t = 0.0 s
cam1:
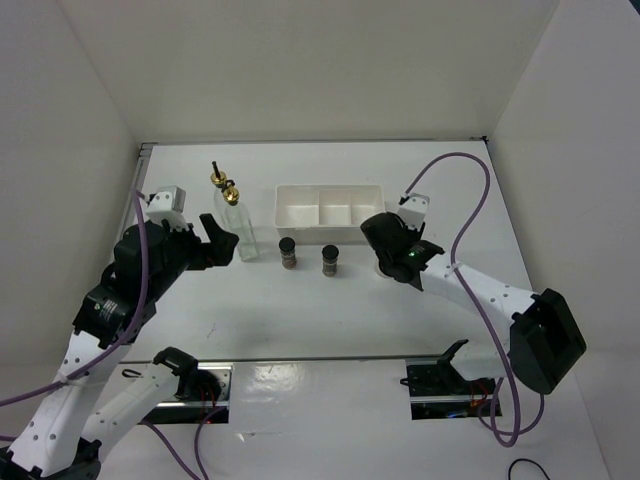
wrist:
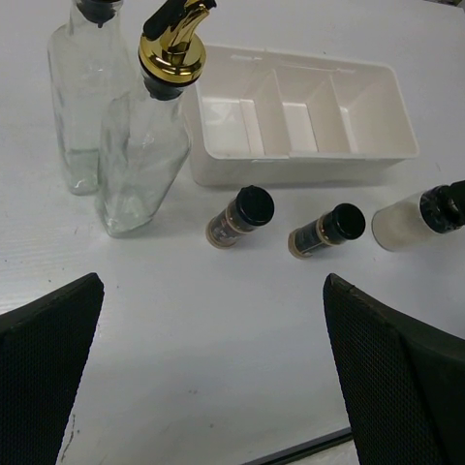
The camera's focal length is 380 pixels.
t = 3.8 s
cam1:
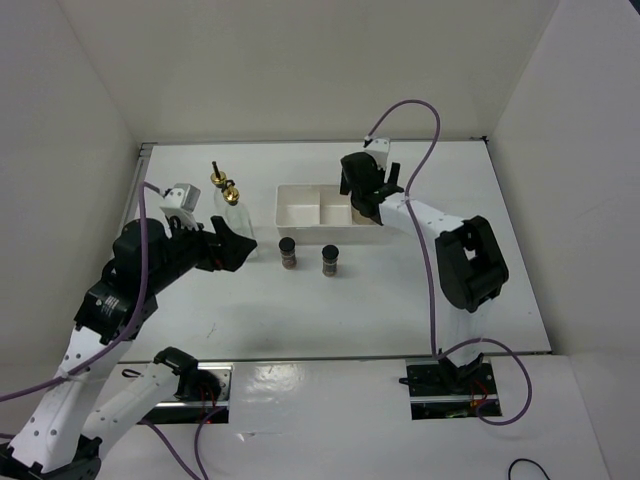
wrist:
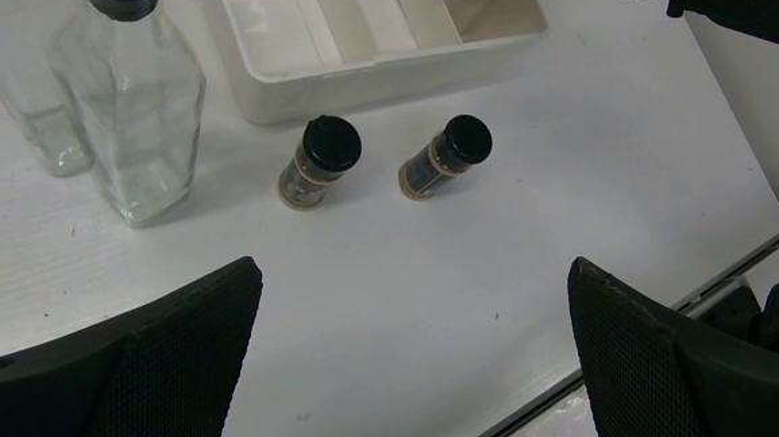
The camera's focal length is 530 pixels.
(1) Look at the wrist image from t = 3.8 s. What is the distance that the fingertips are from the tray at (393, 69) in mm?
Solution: Approximately 314 millimeters
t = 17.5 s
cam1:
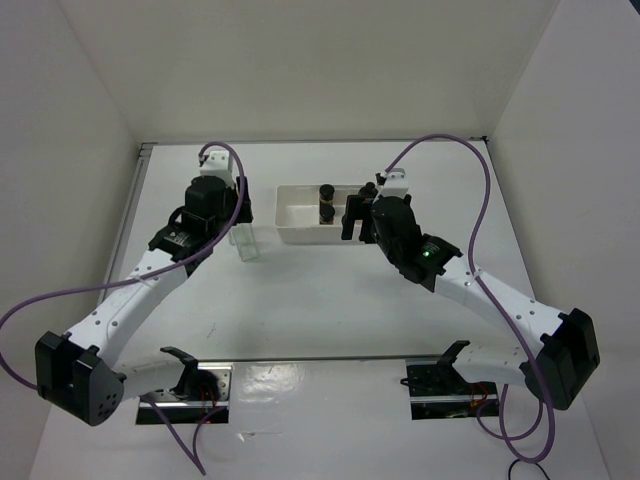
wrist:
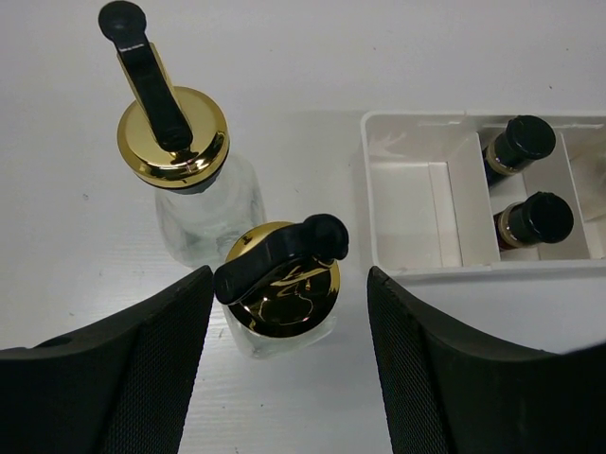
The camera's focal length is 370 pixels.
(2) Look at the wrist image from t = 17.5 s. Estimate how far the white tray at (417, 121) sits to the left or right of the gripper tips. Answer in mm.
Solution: Right by 106 millimeters
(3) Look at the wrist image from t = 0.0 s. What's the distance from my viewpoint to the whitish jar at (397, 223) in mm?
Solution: Approximately 502 millimeters
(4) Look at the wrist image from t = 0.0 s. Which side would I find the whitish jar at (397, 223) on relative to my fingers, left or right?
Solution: Right
